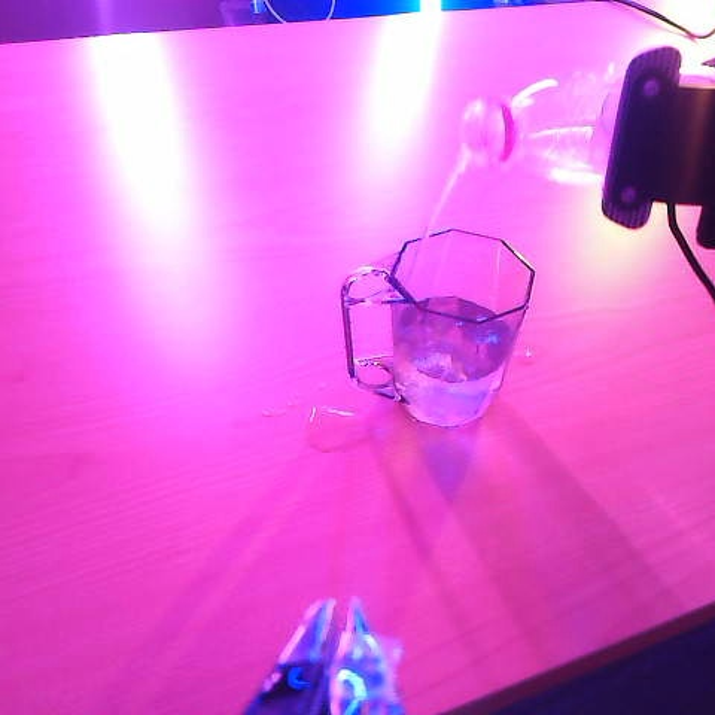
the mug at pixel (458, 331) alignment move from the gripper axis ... Right 0.034 m, then down 0.081 m
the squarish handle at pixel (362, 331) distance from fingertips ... 0.395 m
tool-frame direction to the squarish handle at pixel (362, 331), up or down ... Down
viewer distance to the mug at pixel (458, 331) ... 0.357 m
